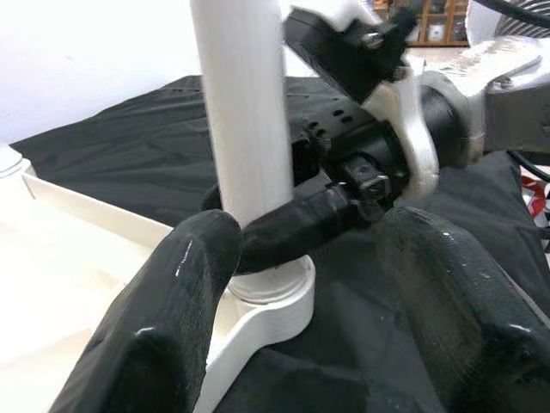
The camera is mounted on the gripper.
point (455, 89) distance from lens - 7.0 inches.
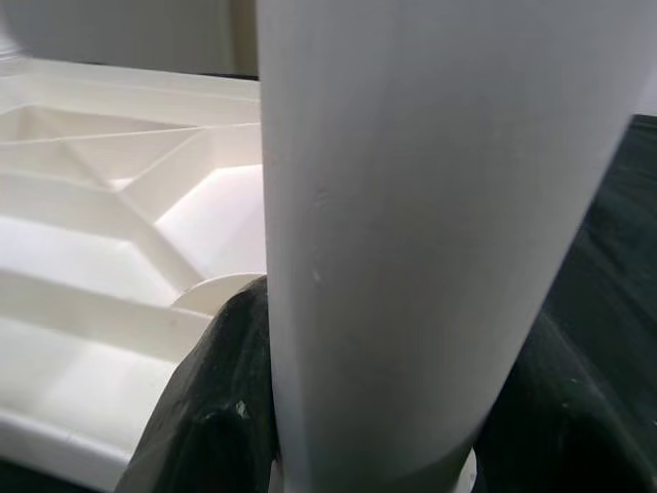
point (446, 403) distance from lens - 2.2 inches.
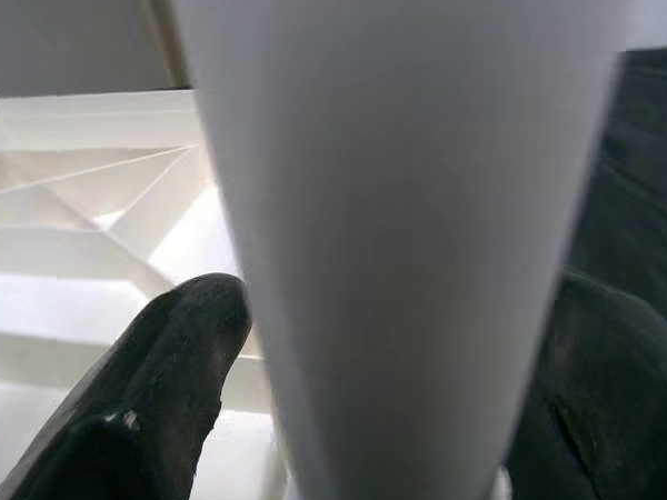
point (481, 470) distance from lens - 2.7 inches.
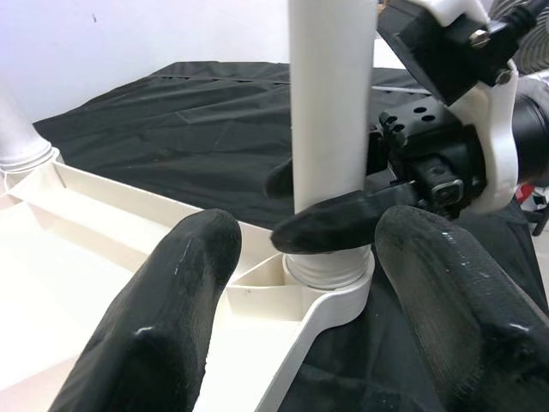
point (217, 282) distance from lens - 3.2 inches.
